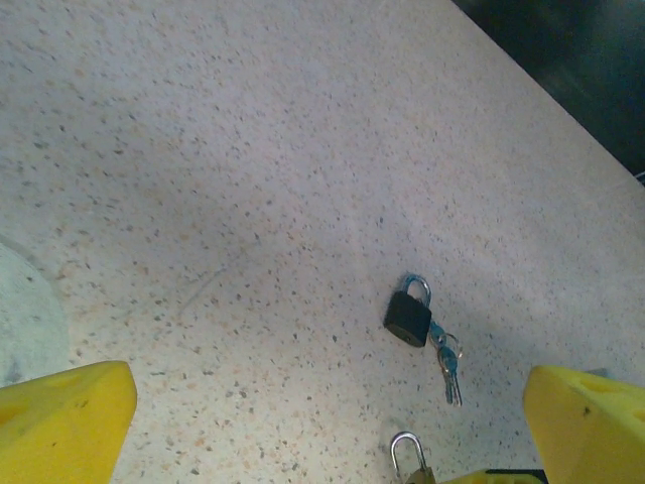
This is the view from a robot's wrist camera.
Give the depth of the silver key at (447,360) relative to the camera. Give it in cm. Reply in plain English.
28.7 cm.
